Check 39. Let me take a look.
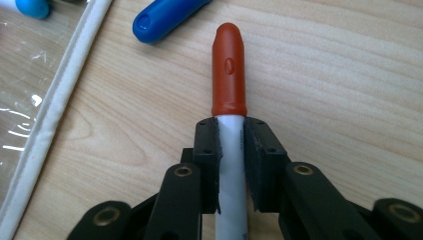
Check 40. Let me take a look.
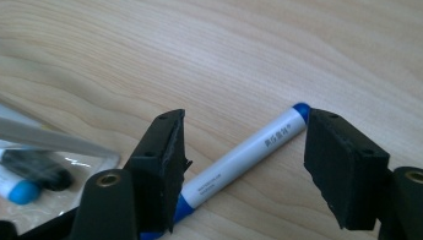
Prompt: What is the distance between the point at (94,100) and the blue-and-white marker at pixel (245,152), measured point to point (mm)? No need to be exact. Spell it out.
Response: one hundred sixteen millimetres

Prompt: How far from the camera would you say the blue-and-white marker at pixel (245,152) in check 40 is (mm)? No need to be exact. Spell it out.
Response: one hundred fifty-five millimetres

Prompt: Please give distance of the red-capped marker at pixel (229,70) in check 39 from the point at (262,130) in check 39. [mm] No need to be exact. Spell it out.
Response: twenty-seven millimetres

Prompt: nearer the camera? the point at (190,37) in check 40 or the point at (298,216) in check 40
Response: the point at (298,216) in check 40

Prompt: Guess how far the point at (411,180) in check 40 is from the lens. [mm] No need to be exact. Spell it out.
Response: sixty-four millimetres

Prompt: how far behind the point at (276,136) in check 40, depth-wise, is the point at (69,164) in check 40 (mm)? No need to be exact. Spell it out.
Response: twenty-six millimetres

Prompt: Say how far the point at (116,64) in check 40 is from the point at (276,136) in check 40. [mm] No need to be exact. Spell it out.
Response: one hundred twenty-nine millimetres

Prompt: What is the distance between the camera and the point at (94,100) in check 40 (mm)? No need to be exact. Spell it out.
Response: one hundred ninety-four millimetres

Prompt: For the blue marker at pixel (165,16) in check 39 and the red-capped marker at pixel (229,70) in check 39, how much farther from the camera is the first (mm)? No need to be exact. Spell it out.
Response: twenty-seven millimetres

